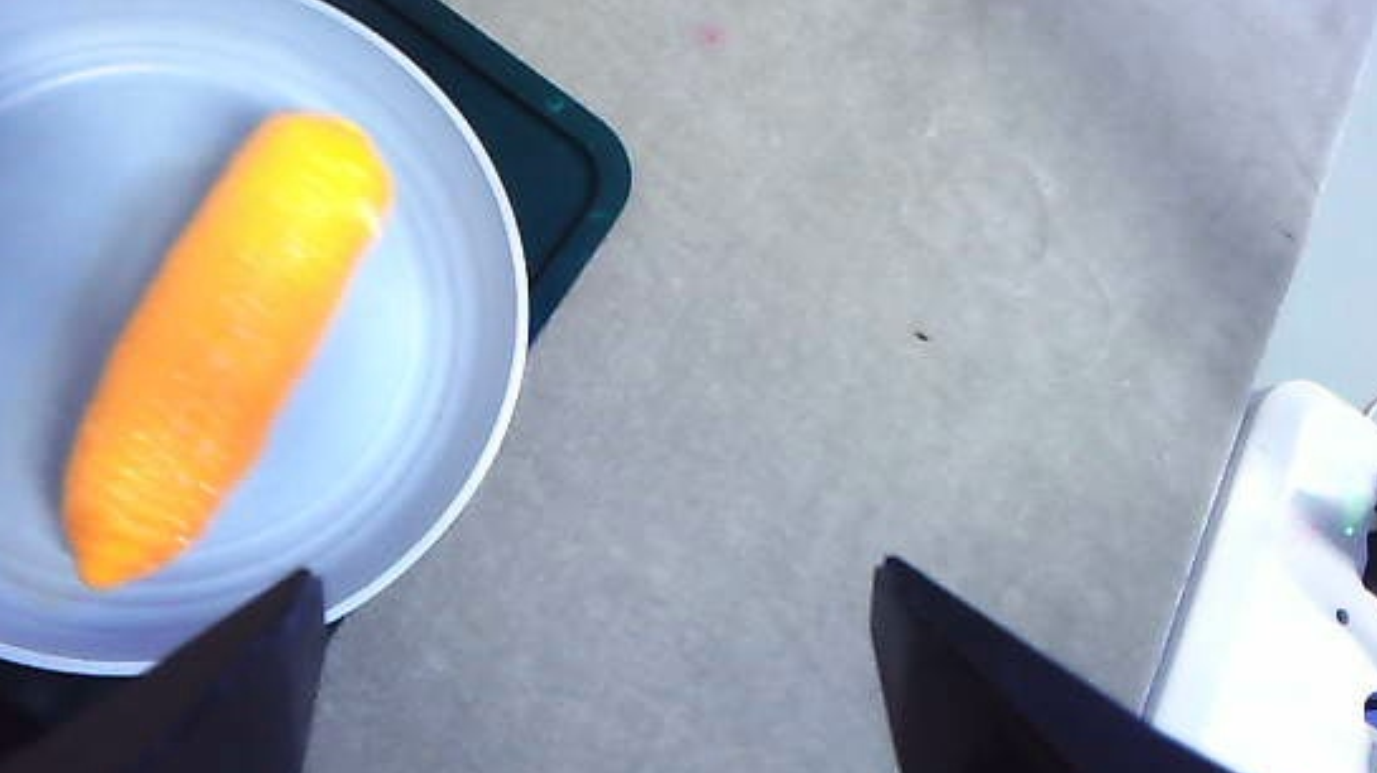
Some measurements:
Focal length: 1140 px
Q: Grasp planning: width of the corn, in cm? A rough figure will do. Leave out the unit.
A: 5
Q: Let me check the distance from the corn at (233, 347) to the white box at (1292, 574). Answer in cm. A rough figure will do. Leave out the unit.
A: 39
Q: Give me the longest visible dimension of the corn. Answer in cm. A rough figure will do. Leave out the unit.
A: 15
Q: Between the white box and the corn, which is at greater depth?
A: white box
